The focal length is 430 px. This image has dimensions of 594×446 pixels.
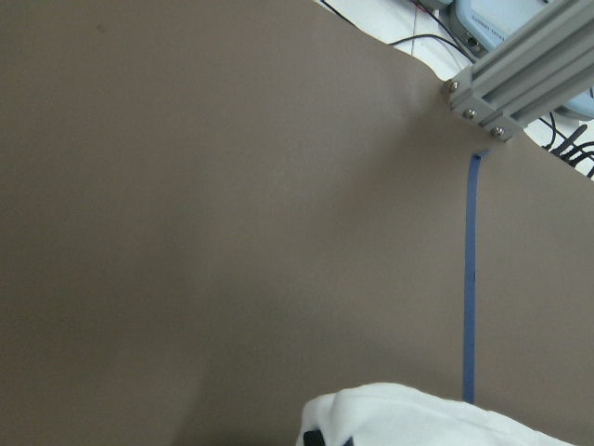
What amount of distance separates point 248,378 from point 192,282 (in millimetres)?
54

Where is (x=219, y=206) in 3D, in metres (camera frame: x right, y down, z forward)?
(-0.042, -0.010, 0.233)

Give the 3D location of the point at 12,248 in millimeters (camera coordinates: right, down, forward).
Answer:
(-120, 10, 181)

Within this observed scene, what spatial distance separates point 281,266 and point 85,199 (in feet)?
0.339

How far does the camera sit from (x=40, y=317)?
0.584ft

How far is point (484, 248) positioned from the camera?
1.059 ft

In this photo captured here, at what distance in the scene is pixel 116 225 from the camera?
0.672ft

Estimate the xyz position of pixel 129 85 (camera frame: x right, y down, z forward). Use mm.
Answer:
(-90, -75, 232)

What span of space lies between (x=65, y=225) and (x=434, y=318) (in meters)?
0.218

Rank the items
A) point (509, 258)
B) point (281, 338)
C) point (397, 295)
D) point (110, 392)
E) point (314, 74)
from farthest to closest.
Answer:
1. point (509, 258)
2. point (314, 74)
3. point (397, 295)
4. point (281, 338)
5. point (110, 392)

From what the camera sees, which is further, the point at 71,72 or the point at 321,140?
the point at 321,140

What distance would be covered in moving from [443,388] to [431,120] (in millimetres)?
200

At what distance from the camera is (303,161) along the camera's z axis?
270 millimetres

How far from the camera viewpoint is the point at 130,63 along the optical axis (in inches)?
9.31

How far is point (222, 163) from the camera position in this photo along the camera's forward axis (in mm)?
242

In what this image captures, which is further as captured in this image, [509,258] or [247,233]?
[509,258]

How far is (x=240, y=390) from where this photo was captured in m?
0.205

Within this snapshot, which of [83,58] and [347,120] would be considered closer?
[83,58]

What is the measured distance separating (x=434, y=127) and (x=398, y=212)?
0.303 feet

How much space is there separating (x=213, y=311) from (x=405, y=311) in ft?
0.399

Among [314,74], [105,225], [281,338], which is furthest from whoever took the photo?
[314,74]

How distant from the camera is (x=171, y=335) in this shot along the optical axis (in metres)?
0.199

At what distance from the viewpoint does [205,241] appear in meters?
0.223
